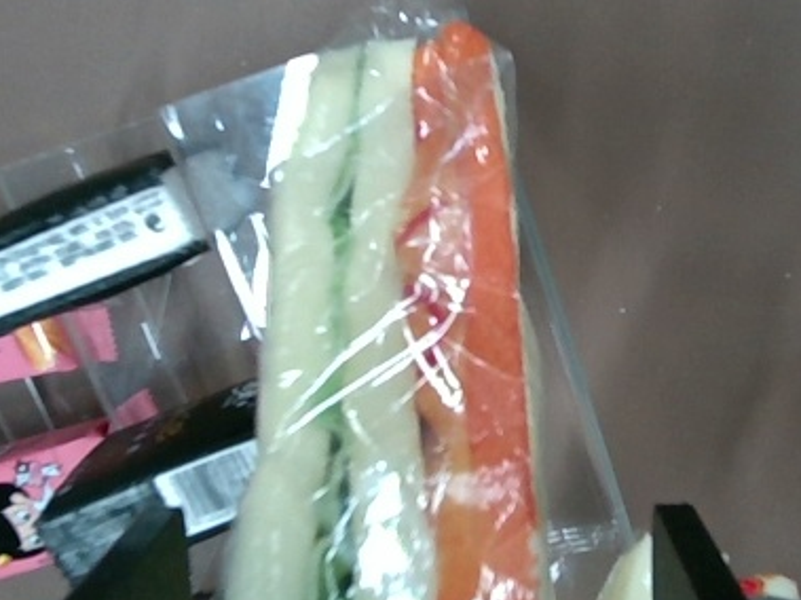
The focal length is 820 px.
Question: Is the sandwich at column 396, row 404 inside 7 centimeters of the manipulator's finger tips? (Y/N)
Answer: Y.

